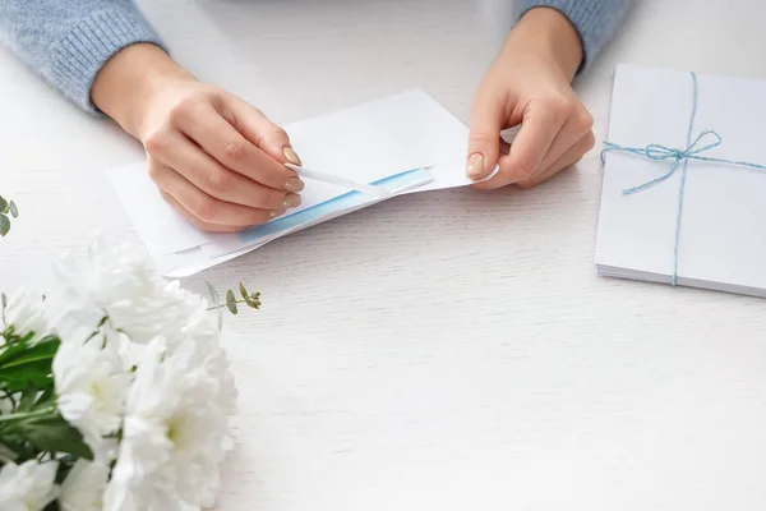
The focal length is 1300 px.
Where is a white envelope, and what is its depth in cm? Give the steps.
Position in the image: (322, 146)
Endpoints: (141, 235), (465, 128)
Size in pixels = √((465 - 141)² + (235 - 128)²) = 341 px
Real size ≈ 22.7 cm
Distance from the camera = focal length · real size / size in pixels = 1300 · 22.7 / 341 = 86.5 cm
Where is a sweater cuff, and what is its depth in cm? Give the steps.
Position in the image: (96, 50)
Endpoints: (56, 86), (137, 13)
Size in pixels = √((137 - 56)² + (86 - 13)²) = 109 px
Real size ≈ 7.6 cm
Distance from the camera = focal length · real size / size in pixels = 1300 · 7.6 / 109 = 90.6 cm
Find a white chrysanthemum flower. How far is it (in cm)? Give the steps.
Position in the image: (128, 293)
Endpoints: (60, 259), (208, 314)
Size in pixels = √((208 - 60)² + (314 - 259)²) = 158 px
Real size ≈ 7.1 cm
Distance from the camera = focal length · real size / size in pixels = 1300 · 7.1 / 158 = 58.4 cm
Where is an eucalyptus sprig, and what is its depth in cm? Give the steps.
Position in the image: (232, 300)
Endpoints: (211, 302), (259, 299)
Size in pixels = √((259 - 211)² + (302 - 299)²) = 48 px
Real size ≈ 2.7 cm
Distance from the camera = focal length · real size / size in pixels = 1300 · 2.7 / 48 = 73.1 cm
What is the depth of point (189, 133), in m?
0.83
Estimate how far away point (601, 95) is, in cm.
94.2
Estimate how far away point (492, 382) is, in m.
0.75
